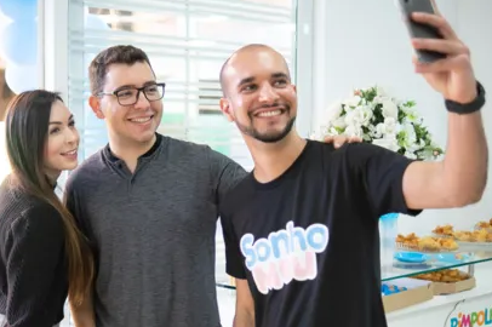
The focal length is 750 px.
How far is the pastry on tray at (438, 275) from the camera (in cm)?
292.8
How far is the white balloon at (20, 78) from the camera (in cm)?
325.4
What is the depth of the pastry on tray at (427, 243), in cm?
284.2
